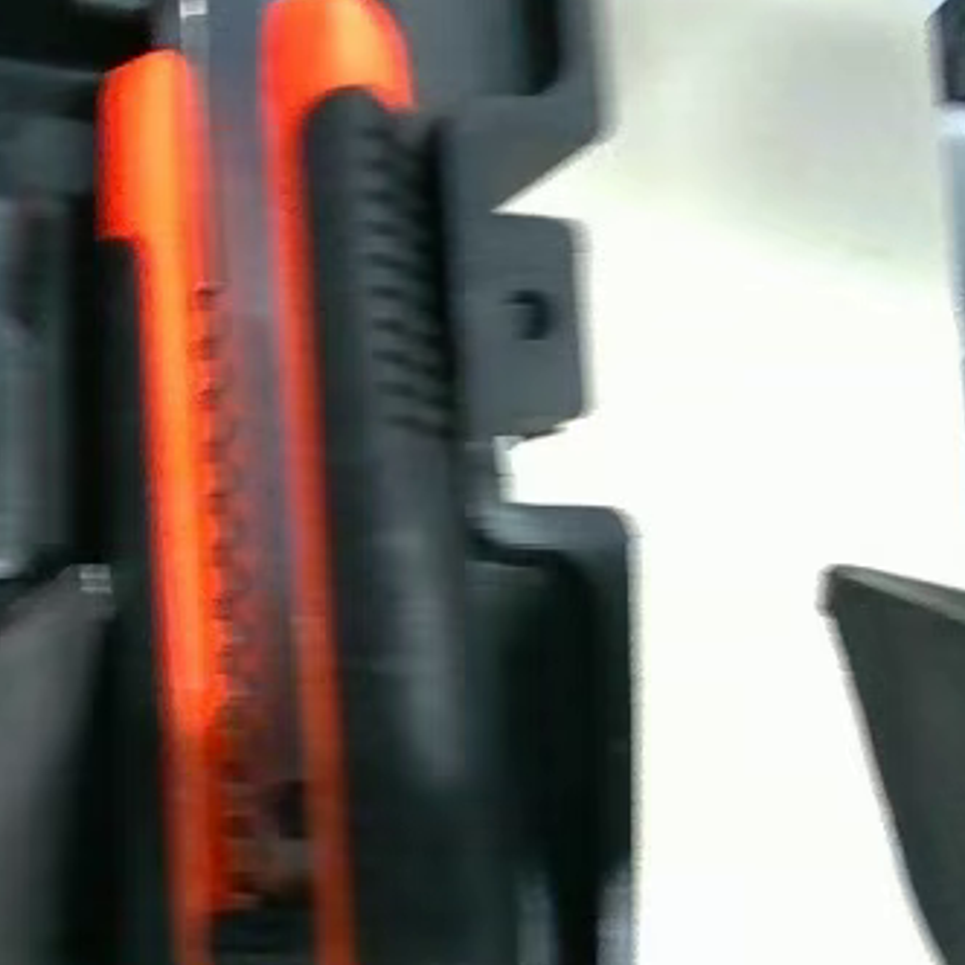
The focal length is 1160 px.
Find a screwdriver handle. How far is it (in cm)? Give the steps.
Location: (408, 792)
Opposite edges: (296, 608), (467, 595)
Size in the image = √((467 − 296)² + (608 − 595)²) = 171 px
True size ≈ 1.7 cm
Depth = focal length × true size / size in the image = 1160 × 1.7 / 171 = 11.5 cm
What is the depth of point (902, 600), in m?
0.094
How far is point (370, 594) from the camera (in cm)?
10.9
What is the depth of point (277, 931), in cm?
10.3
